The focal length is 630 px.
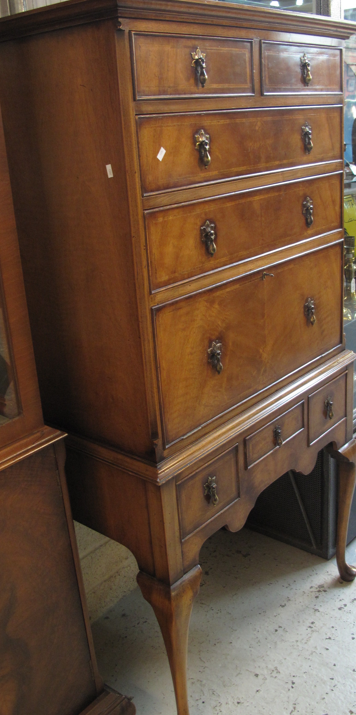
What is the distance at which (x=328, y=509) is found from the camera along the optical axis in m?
2.49

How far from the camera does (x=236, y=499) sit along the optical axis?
70.8 inches

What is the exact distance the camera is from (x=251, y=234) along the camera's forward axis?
1.68 metres

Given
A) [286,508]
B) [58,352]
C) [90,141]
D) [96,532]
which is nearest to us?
[90,141]

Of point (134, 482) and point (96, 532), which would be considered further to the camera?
point (96, 532)

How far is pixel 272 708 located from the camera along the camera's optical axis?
1.94m

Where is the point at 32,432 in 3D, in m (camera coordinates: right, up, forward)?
(-0.33, -0.17, 1.44)

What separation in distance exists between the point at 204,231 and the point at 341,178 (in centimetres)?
78

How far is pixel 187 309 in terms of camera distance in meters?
1.50

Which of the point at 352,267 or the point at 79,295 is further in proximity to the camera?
the point at 352,267

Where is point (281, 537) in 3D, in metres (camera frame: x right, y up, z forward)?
(0.45, -0.78, 2.71)

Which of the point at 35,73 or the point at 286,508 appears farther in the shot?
the point at 286,508

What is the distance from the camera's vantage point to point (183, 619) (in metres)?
1.65

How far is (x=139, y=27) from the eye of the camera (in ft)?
4.15

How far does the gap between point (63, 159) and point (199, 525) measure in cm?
97

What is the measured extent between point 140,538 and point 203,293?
65 cm

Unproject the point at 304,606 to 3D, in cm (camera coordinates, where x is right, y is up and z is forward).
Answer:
(47, -93, 234)

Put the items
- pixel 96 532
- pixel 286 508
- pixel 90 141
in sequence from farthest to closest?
pixel 286 508 > pixel 96 532 > pixel 90 141

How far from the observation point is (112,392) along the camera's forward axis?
60.9 inches

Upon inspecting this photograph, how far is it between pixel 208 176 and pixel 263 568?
1.70 meters

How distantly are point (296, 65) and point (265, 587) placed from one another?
6.05ft

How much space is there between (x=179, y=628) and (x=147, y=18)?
1439 millimetres

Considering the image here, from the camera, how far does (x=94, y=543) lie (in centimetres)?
232
